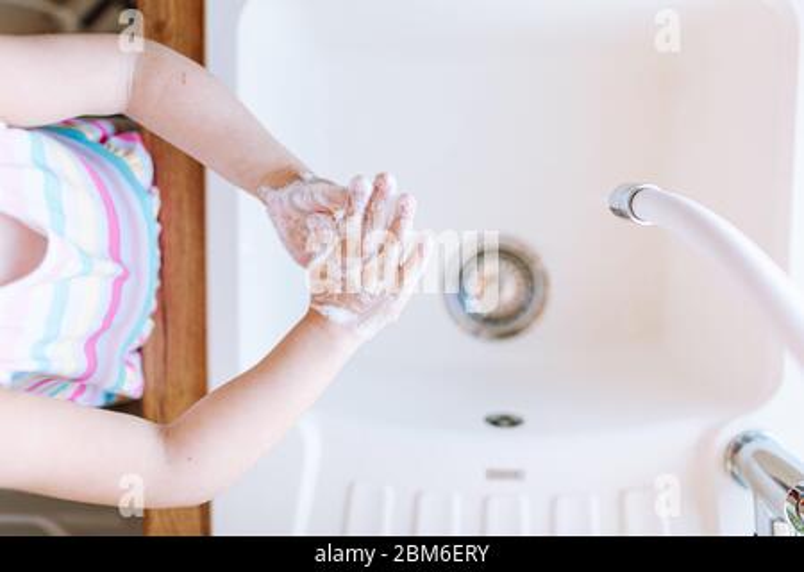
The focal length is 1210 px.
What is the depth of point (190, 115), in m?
0.945
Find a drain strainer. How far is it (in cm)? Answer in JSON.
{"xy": [499, 290], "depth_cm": 130.8}
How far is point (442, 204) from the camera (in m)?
1.292
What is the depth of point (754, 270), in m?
0.736
